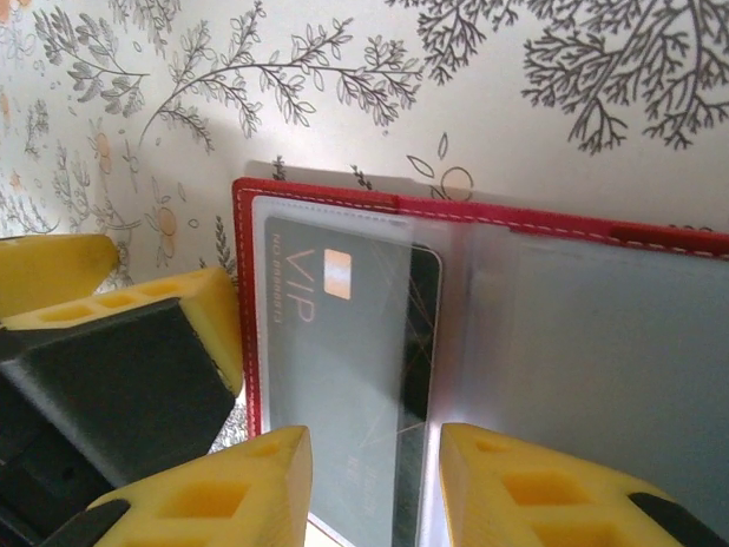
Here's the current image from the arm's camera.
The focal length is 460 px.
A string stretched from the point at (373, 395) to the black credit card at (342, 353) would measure 0.5 inches.
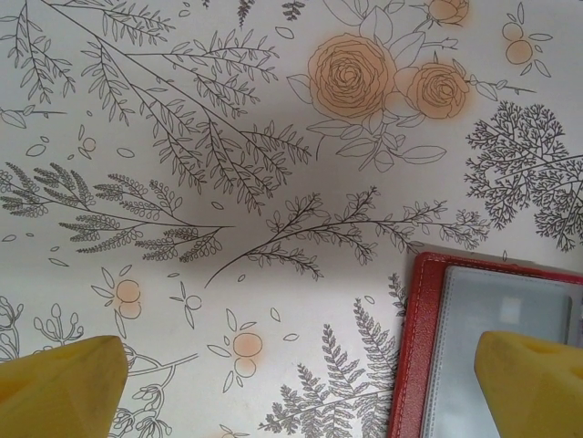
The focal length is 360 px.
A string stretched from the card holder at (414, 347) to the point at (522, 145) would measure 4.1 inches.
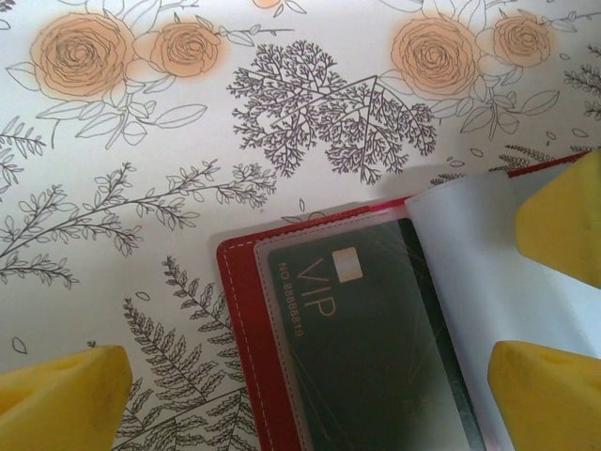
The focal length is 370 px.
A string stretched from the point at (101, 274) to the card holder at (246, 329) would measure 2.2 inches.
